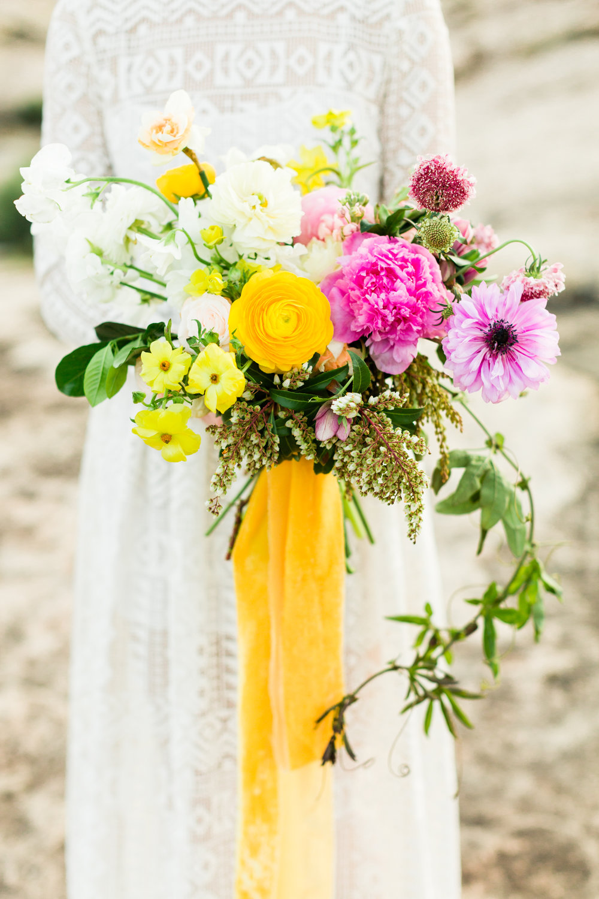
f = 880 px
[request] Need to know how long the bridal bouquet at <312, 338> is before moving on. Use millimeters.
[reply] 574
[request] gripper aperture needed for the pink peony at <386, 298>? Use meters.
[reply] 0.116
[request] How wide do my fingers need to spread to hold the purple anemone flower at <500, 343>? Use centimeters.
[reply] 9.3
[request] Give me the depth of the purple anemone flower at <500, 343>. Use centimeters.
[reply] 71.2
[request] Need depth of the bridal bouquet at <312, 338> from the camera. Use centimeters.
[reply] 72.1
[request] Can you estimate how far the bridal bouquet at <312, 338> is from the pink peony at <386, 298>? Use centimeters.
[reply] 6.8
